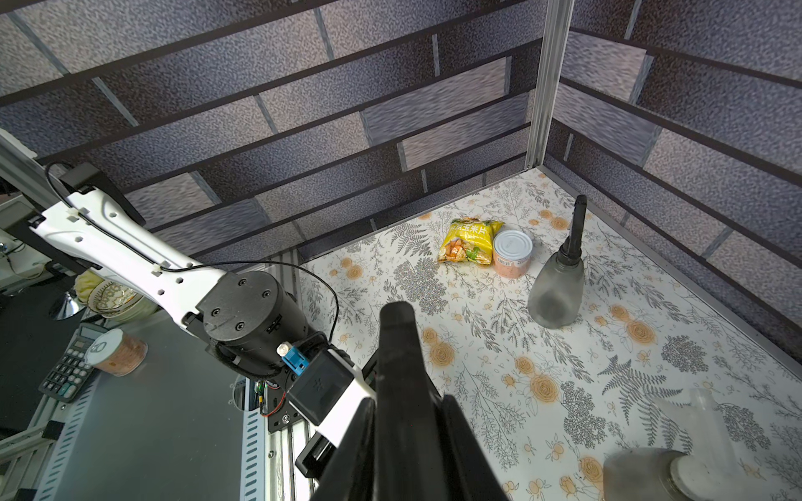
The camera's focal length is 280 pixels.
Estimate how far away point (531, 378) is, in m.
0.47
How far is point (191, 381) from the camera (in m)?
0.57
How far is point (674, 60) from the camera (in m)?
0.45
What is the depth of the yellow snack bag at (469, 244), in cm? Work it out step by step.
Physical span ~ 9.6 cm
Edge pixels: (467, 260), (473, 218)
Apparent span = sqrt((473 - 467)**2 + (260 - 218)**2) = 42 px
Depth = focal length * physical span / apparent span = 280 * 9.6 / 42 = 64.0 cm
